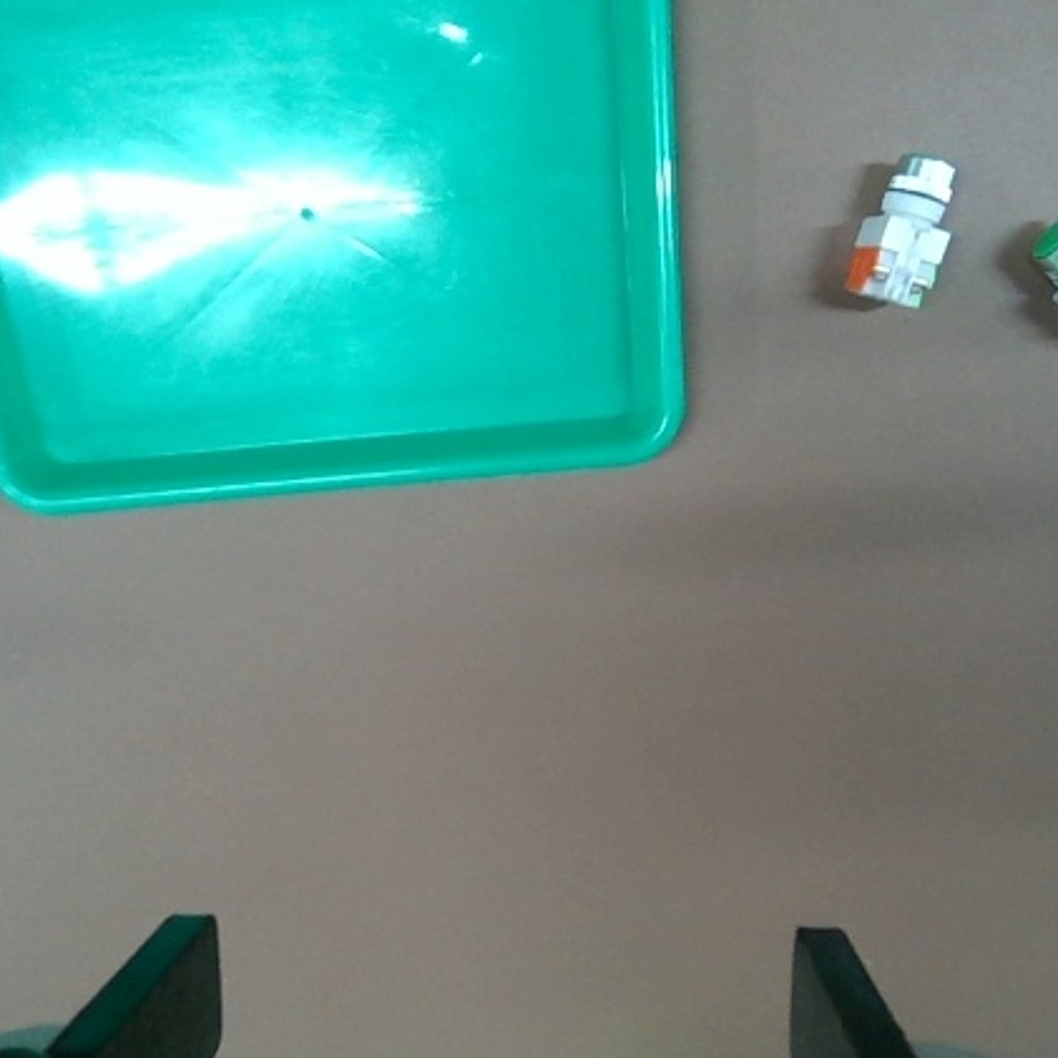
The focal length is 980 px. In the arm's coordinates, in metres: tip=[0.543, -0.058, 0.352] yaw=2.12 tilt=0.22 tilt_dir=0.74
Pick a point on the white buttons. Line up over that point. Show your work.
White buttons: at (900, 242)
Spot straight below the gripper: (519, 529)
Error right in the image: about 0.176 m
Error up in the image: about 0.136 m
Image right, in the arm's axes = (cos(yaw), sin(yaw)) = (cos(2.12), sin(2.12)) = (-0.522, 0.853)
Image up, in the arm's axes = (-sin(yaw), cos(yaw)) = (-0.853, -0.522)
Move = error right * image right + error up * image up = 0.176 * (-0.522, 0.853) + 0.136 * (-0.853, -0.522) = (-0.208, 0.079) m
Goal = tip + move = (0.543, -0.058) + (-0.208, 0.079) = (0.335, 0.021) m
Length of the move = sqrt((-0.208)^2 + 0.079^2) = 0.222 m
Lined up already (within 0.02 m)? 0.222 >= 0.02, so no
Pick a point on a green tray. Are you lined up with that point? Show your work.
Green tray: at (312, 227)
Spot straight below the gripper: (519, 529)
Error right in the image: about -0.091 m
Error up in the image: about 0.148 m
Image right, in the arm's axes = (cos(yaw), sin(yaw)) = (cos(2.12), sin(2.12)) = (-0.522, 0.853)
Image up, in the arm's axes = (-sin(yaw), cos(yaw)) = (-0.853, -0.522)
Move = error right * image right + error up * image up = -0.091 * (-0.522, 0.853) + 0.148 * (-0.853, -0.522) = (-0.079, -0.155) m
Goal = tip + move = (0.543, -0.058) + (-0.079, -0.155) = (0.464, -0.213) m
Length of the move = sqrt((-0.079)^2 + (-0.155)^2) = 0.174 m
Lined up (within 0.02 m)? 0.174 >= 0.02, so no
